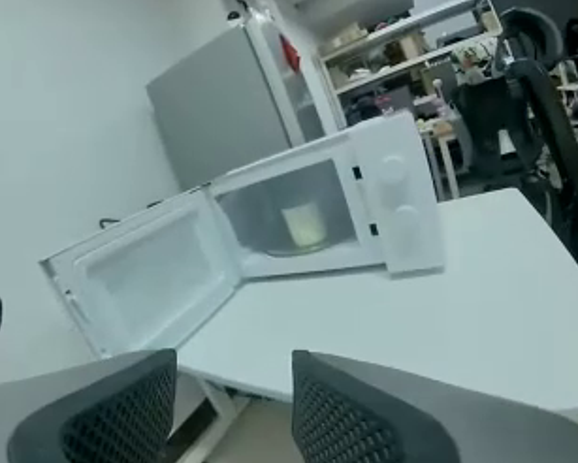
Question: quick q: pixel 385,189 under 40 inches from the cam?
Answer: yes

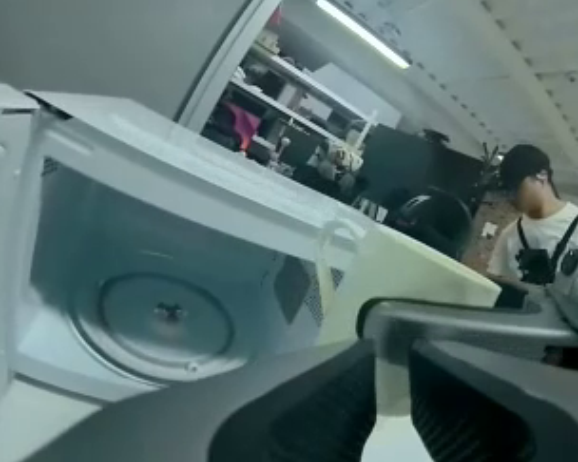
Question: quick q: pixel 234,35 under 10 inches from the cam?
Answer: no

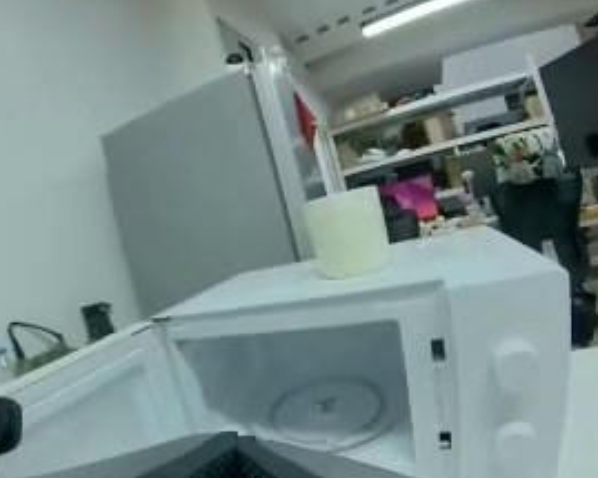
Question: quick q: pixel 556,225 under 120 inches from the cam?
Answer: yes

